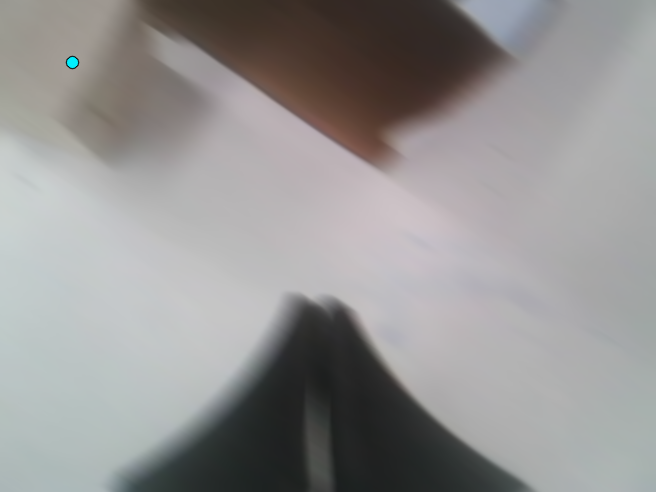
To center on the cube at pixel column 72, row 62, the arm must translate left.
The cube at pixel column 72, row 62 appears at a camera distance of 194mm.
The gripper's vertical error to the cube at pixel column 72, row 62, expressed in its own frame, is 64mm up.
